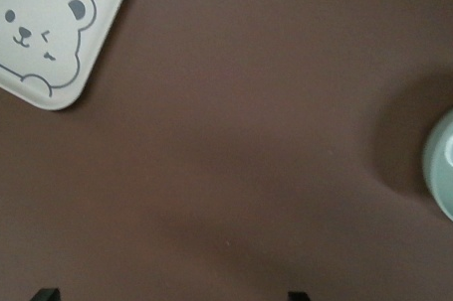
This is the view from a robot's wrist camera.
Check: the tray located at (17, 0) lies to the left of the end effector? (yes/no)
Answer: yes
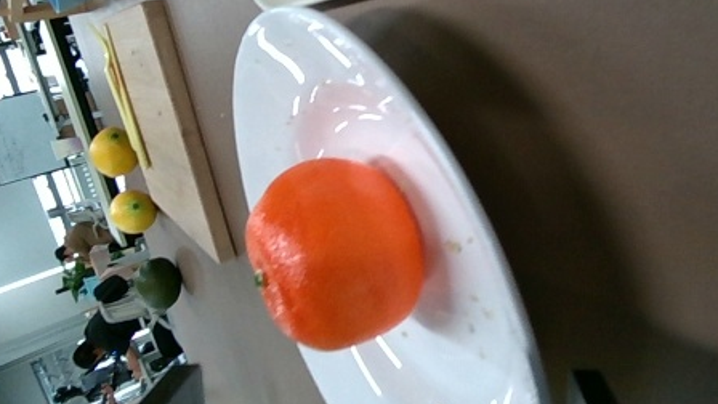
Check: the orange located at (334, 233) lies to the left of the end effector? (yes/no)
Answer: yes
